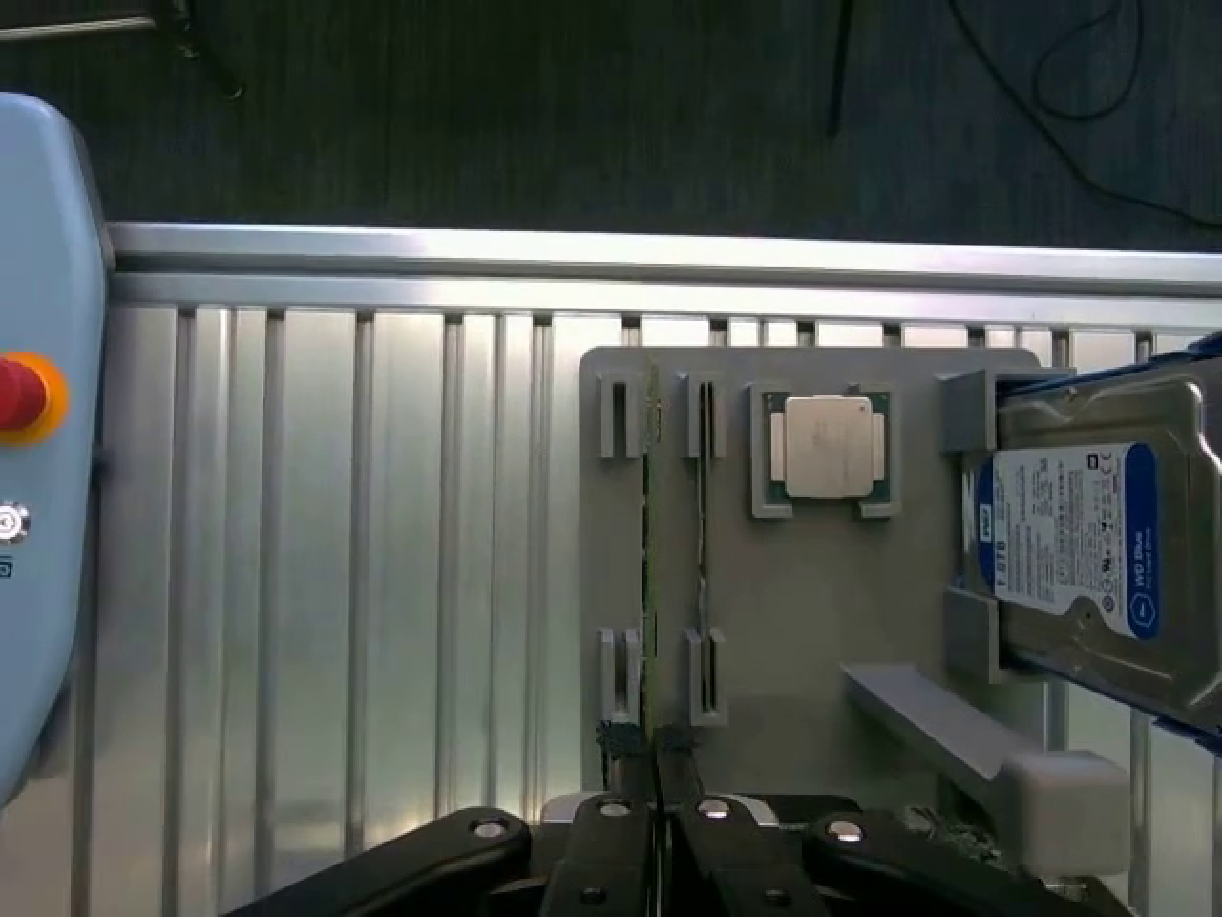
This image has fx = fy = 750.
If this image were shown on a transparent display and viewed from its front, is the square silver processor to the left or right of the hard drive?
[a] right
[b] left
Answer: [b]
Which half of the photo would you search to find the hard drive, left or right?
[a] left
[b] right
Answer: [b]
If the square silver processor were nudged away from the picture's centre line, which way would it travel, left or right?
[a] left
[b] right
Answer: [b]
